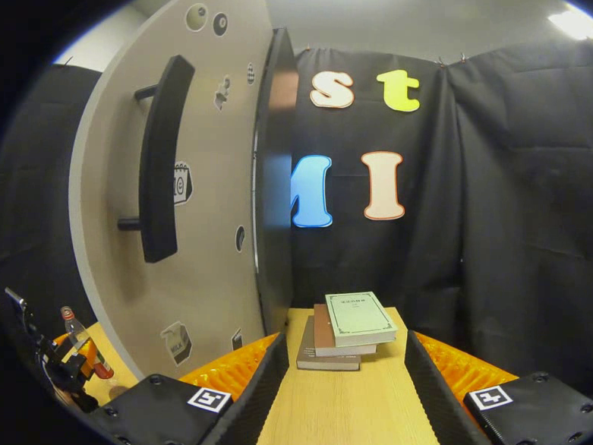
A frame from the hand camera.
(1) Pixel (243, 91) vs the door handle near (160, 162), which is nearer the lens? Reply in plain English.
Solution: Closer: the door handle near (160, 162)
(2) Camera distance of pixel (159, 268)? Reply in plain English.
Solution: The depth is 15.7 cm.
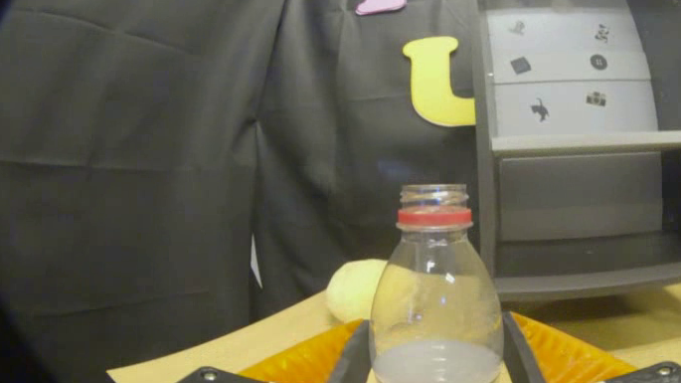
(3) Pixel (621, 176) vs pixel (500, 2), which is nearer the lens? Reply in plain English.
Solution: Closer: pixel (621, 176)
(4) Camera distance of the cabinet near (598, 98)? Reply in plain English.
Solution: The depth is 47.1 cm.
